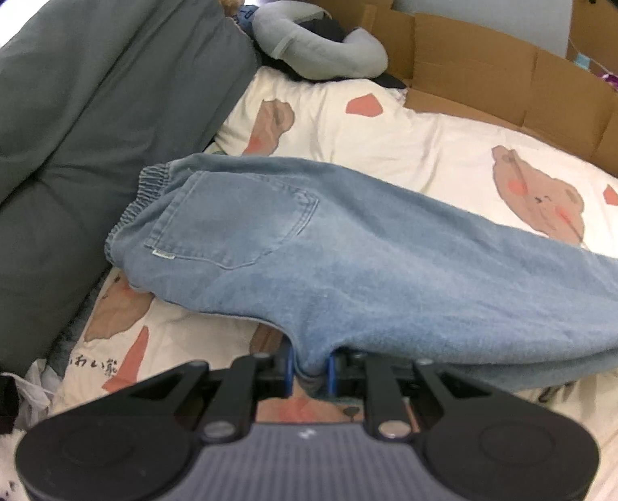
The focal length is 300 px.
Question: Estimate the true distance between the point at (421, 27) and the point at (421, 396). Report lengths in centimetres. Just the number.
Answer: 71.4

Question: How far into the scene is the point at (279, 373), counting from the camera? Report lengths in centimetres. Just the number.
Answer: 9.3

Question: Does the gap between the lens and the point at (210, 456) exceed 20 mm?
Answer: Yes.

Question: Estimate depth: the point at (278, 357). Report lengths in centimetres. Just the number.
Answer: 10.3

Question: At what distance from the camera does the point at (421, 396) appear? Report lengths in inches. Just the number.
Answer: 3.1

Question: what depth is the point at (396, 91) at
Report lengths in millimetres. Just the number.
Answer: 548

